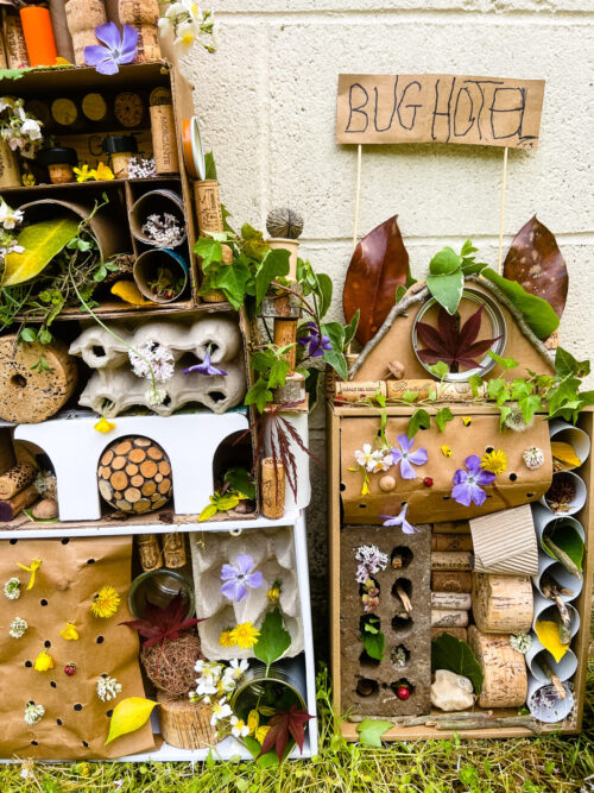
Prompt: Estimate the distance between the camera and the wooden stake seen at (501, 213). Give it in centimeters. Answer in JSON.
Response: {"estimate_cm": 56.1}

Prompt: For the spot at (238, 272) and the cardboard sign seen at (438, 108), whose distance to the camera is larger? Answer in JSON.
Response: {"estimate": "cardboard sign seen at (438, 108)"}

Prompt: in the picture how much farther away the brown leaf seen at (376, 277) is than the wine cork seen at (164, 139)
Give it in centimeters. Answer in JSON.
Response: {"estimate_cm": 11.7}

